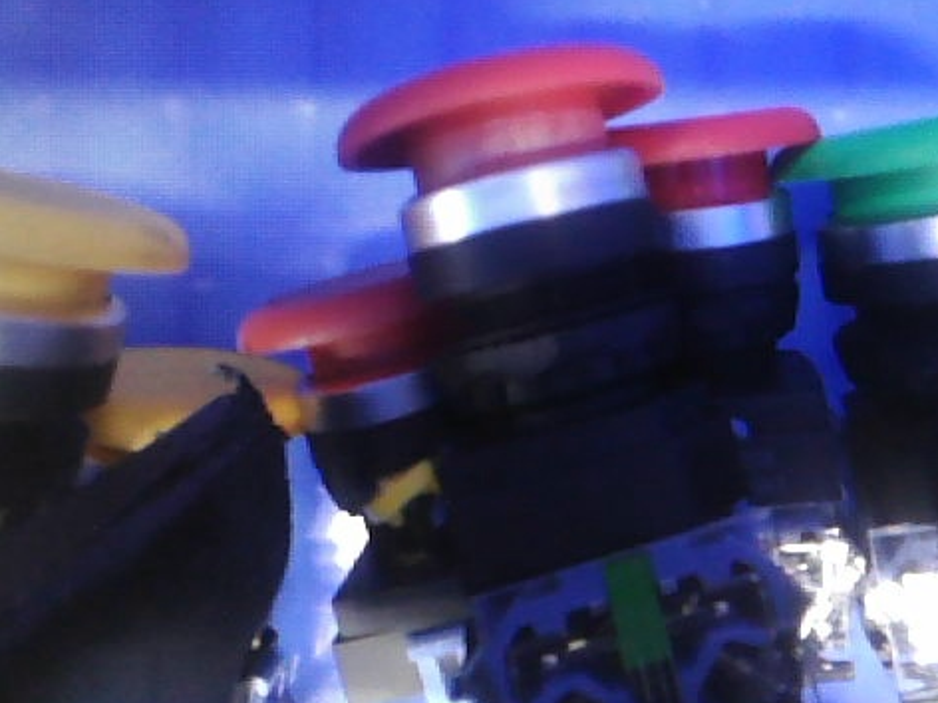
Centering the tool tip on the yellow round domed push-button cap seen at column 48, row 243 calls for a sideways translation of 6 cm to the left.
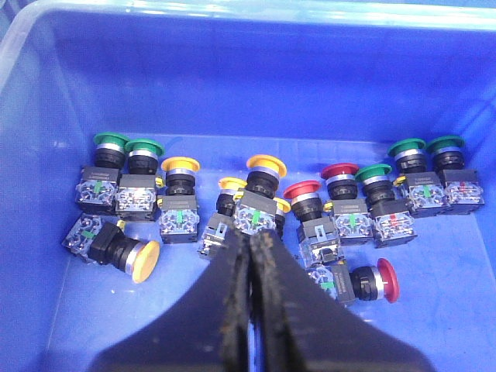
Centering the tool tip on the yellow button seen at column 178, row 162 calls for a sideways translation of 6 cm to the left.
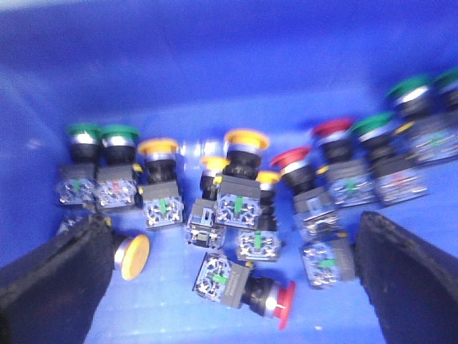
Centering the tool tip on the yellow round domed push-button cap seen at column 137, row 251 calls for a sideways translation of 7 cm to the left.
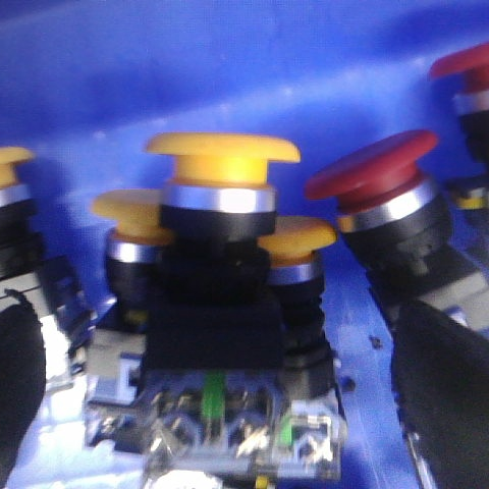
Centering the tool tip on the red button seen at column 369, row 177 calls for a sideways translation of 4 cm to the right.
